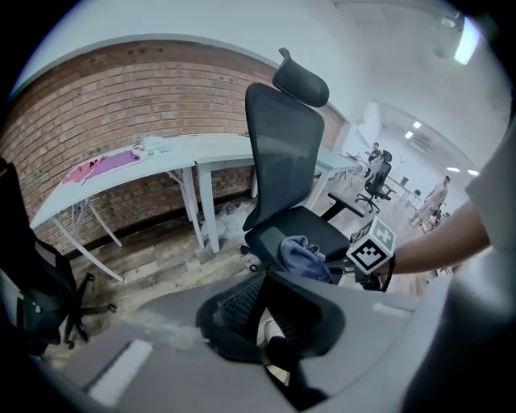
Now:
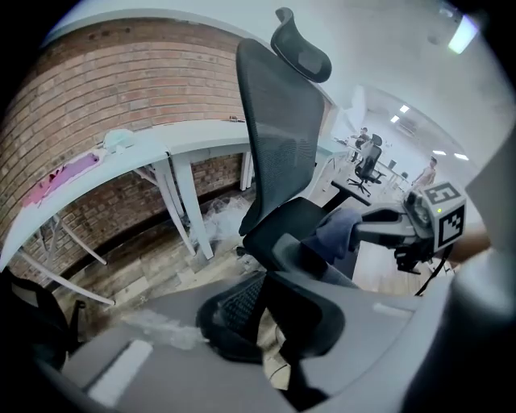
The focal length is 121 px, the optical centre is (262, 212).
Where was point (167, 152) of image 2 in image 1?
[195, 161]
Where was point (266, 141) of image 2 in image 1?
[266, 159]
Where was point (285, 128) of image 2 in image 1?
[283, 149]
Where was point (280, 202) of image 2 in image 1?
[278, 210]
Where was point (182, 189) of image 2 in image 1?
[202, 191]
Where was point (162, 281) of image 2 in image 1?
[171, 266]
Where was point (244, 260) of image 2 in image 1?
[246, 258]
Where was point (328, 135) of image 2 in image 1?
[339, 151]
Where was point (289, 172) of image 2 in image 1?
[287, 183]
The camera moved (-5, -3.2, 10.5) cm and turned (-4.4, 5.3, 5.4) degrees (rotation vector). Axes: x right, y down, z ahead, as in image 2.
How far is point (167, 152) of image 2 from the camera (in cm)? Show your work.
Same point in image 1: (195, 161)
Lens distortion: too large to triangulate
Depth by eye ≈ 24.8 cm
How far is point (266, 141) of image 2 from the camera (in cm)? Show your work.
Same point in image 1: (266, 159)
Lens distortion: too large to triangulate
Depth by eye ≈ 27.0 cm
